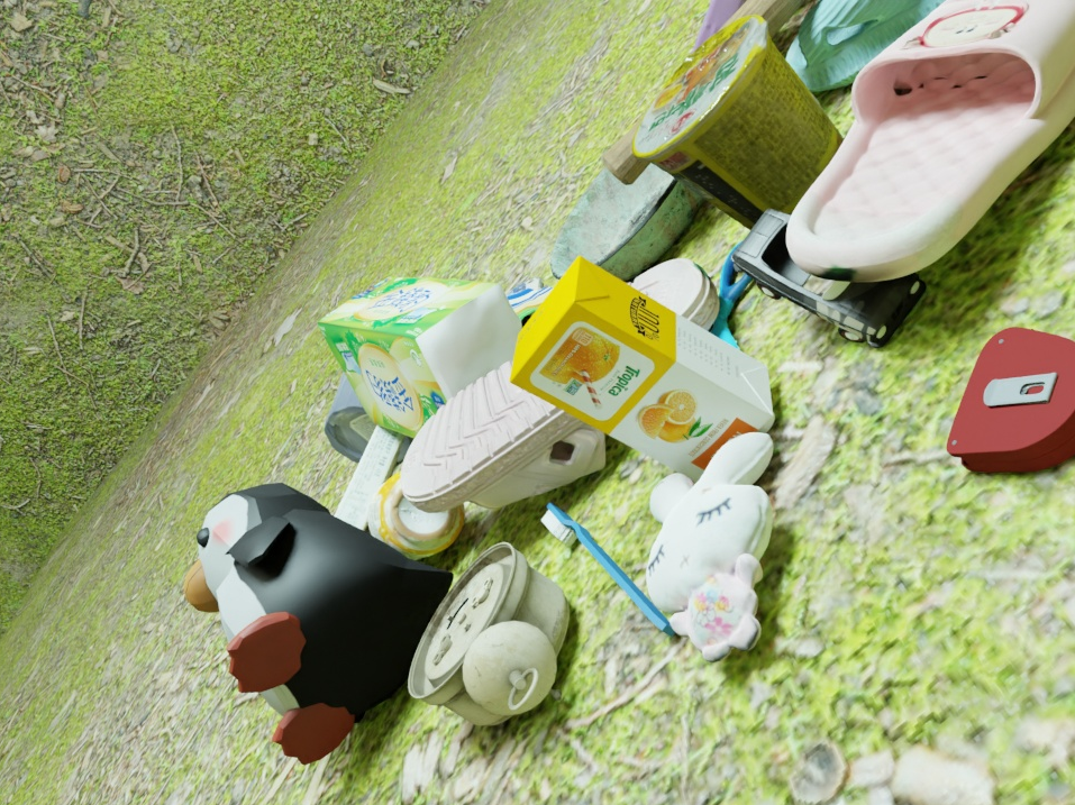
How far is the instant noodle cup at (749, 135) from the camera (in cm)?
58.4
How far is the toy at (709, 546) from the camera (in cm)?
46.4
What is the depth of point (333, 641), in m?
0.613
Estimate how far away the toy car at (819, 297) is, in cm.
49.9
